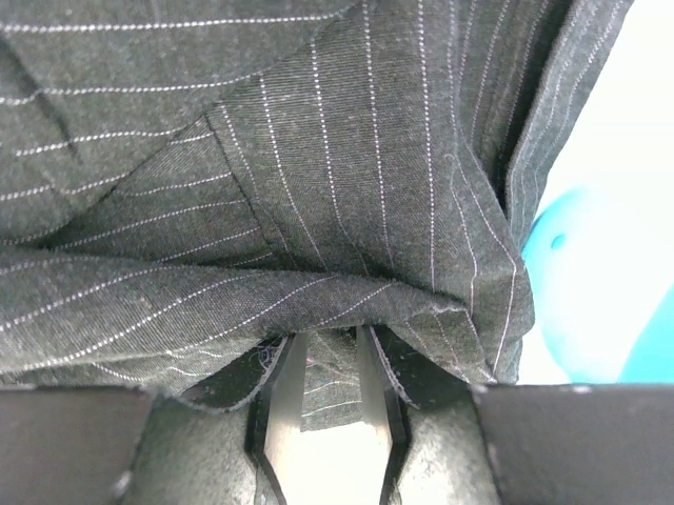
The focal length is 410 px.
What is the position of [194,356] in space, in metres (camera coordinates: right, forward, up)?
(-0.044, 0.127, -0.032)

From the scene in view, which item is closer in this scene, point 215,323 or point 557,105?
point 215,323

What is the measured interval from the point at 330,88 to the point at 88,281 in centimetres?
7.4

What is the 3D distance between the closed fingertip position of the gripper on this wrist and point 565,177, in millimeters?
107

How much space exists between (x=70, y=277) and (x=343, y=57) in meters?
0.08

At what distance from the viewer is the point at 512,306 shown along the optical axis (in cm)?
14.5

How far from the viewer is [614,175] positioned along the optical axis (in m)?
0.17

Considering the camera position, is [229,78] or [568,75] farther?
[568,75]

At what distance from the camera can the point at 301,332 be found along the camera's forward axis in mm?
116

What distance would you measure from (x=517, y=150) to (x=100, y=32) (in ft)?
0.41

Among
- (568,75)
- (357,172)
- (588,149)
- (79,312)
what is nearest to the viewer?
(79,312)

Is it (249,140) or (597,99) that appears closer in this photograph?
(249,140)

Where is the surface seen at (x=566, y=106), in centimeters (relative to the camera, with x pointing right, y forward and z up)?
(8.0, 14.2, 5.1)

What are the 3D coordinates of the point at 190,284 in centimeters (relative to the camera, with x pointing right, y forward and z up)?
(-3.7, 10.5, -0.8)

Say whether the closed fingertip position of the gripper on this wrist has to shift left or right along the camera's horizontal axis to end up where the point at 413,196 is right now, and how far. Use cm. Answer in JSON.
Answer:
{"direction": "right", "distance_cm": 2.4}

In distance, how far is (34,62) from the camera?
0.260 feet

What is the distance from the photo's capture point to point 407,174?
11.3 centimetres

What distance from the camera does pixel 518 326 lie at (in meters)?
0.15

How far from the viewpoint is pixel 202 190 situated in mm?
113

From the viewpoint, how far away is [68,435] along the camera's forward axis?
3.3 centimetres

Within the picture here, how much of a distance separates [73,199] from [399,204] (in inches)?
3.31

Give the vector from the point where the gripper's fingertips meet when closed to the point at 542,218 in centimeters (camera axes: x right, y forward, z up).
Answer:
(8.8, 2.0, 3.5)

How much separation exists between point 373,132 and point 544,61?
0.222ft

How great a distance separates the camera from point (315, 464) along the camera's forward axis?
0.21 m

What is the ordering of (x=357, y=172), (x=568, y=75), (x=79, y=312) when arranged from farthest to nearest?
(x=568, y=75) > (x=357, y=172) > (x=79, y=312)

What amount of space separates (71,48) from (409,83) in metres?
0.07
